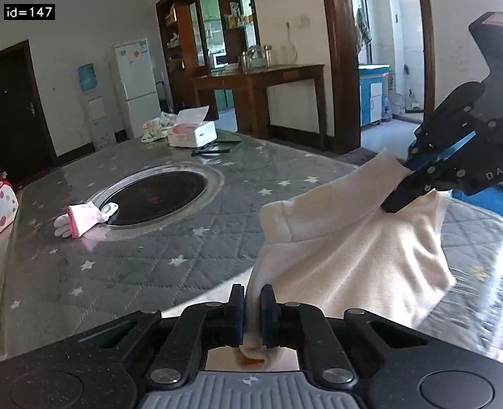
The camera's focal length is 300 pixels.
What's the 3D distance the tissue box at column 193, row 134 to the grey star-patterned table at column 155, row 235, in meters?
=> 0.418 meters
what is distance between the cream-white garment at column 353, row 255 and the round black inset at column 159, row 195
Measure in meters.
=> 0.466 meters
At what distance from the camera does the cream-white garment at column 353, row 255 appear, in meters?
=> 0.189 meters
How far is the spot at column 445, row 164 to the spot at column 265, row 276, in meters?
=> 0.147 meters
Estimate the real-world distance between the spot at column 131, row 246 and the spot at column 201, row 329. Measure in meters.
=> 0.376 meters
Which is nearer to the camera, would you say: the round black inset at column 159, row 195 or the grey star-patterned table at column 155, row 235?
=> The grey star-patterned table
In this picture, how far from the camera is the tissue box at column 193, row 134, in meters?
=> 0.781 meters
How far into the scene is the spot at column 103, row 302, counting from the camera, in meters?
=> 0.318 meters
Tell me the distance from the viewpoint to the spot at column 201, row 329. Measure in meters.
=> 0.084 meters
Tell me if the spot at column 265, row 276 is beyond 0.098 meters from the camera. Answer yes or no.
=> Yes
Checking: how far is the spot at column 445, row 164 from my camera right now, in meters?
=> 0.174 meters
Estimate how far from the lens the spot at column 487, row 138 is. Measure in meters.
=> 0.152 meters
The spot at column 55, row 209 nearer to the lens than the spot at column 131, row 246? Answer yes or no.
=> No
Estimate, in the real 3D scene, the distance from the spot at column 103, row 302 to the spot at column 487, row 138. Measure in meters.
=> 0.420 meters
